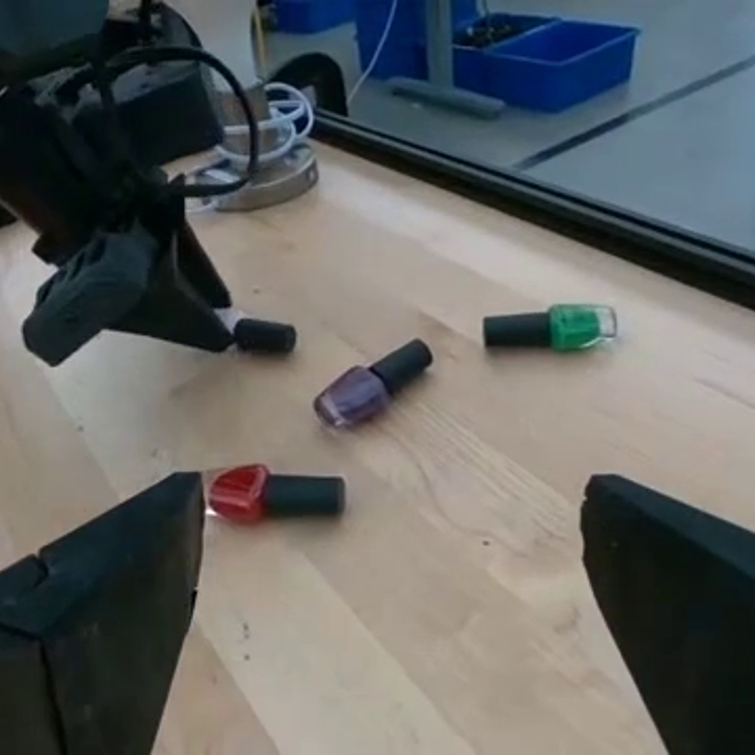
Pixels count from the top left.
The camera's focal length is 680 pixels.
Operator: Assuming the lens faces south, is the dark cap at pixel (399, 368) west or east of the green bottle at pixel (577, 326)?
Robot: East
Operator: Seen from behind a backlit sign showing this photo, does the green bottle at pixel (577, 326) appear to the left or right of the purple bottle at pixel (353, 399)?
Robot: Left
